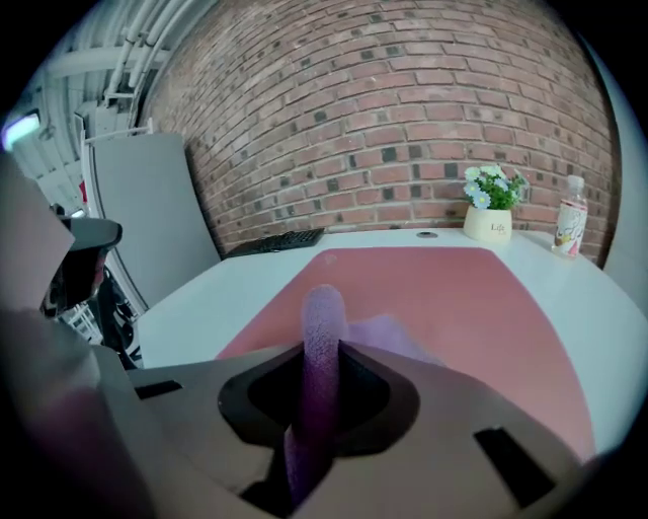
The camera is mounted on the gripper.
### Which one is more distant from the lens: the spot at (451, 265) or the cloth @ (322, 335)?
the spot at (451, 265)

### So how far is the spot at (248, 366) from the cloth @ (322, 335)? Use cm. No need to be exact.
5 cm

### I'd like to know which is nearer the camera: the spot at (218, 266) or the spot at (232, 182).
the spot at (218, 266)

